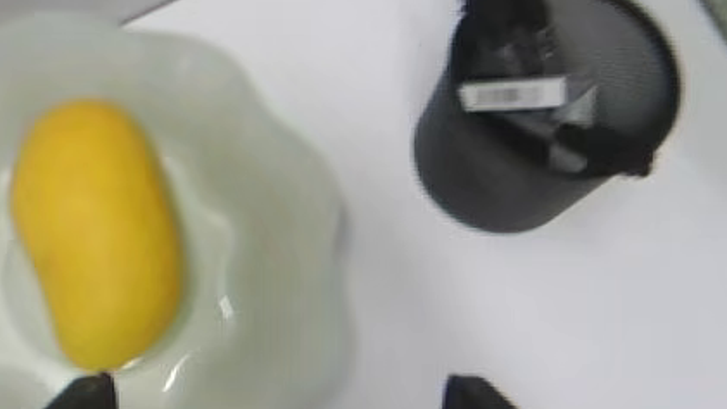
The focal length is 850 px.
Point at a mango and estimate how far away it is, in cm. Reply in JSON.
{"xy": [92, 213], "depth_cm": 33.8}
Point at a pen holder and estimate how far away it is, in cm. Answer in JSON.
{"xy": [499, 188], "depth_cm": 33.3}
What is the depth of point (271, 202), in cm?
35.3
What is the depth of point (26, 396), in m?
0.372
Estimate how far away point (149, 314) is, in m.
0.339
